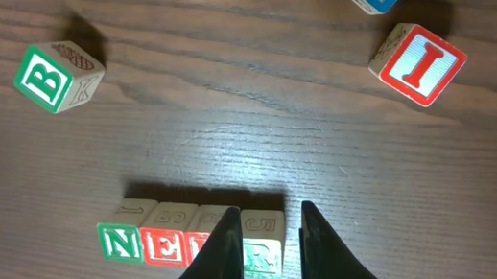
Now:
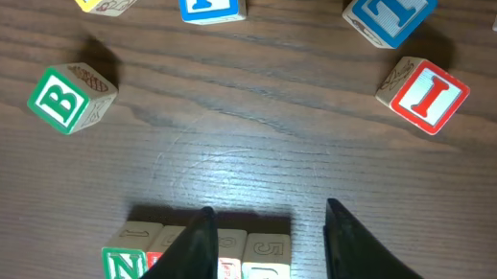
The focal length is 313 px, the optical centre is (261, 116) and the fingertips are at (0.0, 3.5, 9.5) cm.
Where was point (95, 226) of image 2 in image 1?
[94, 203]
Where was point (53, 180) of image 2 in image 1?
[50, 159]
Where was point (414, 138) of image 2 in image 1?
[411, 111]
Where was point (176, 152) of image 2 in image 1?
[166, 130]
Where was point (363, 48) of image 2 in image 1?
[354, 16]
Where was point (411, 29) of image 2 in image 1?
out of view
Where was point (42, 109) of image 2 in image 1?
[29, 89]
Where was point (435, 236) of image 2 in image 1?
[433, 212]
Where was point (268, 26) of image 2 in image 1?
out of view
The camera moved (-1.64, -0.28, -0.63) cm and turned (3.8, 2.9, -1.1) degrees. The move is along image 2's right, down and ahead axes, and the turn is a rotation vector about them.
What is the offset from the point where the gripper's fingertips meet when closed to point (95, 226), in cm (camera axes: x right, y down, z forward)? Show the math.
Match in image 1: (94, 203)
Lens distortion: small
Without the rotation = (94, 203) rotated by (-3.8, -2.9, 1.1) degrees = (67, 225)
Shift in x = 67 - 95 = -28 px
Pixels from centre = 67 - 261 = -194 px
Depth = (focal length * move right - pixels from centre * move ahead) / shift = (313 * (-1.64) - (-194) * (-0.63)) / (-28) = (-513.32 - 122.22) / (-28) = -635.54 / (-28) = 22.7 cm
Right of the camera ≈ -12.2 cm
Down from the camera ≈ 8.1 cm
From the fingertips = (right, down, depth) - fingertips = (-12.2, 8.1, 22.7) - (0.0, 3.5, 9.5) = (-12.2, 4.6, 13.2) cm
Would the fingertips close on that exact spot? no
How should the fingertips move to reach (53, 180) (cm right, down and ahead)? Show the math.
Match in image 1: (50, 159)
Lens distortion: small
Without the rotation = (50, 159) rotated by (-3.8, -2.9, 1.1) degrees = (22, 178)
Shift in x = 22 - 53 = -31 px
Pixels from centre = 22 - 261 = -239 px
Depth = (focal length * move right - pixels from centre * move ahead) / shift = (313 * (-1.64) - (-239) * (-0.63)) / (-31) = (-513.32 - 150.57) / (-31) = -663.89 / (-31) = 21.4 cm
Right of the camera ≈ -14.5 cm
Down from the camera ≈ 4.5 cm
From the fingertips = (right, down, depth) - fingertips = (-14.5, 4.5, 21.4) - (0.0, 3.5, 9.5) = (-14.5, 1.0, 11.9) cm
Would the fingertips close on that exact spot? no
